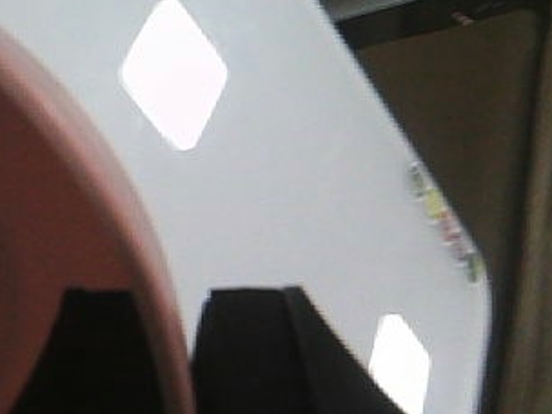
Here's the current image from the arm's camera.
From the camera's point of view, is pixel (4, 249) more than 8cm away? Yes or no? Yes.
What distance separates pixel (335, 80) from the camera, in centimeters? Approximately 62.3cm.
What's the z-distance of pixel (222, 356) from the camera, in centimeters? Approximately 10.4cm.
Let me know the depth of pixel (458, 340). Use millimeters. Approximately 750mm.
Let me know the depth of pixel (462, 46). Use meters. Approximately 1.565m.
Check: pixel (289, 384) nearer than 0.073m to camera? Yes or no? No.
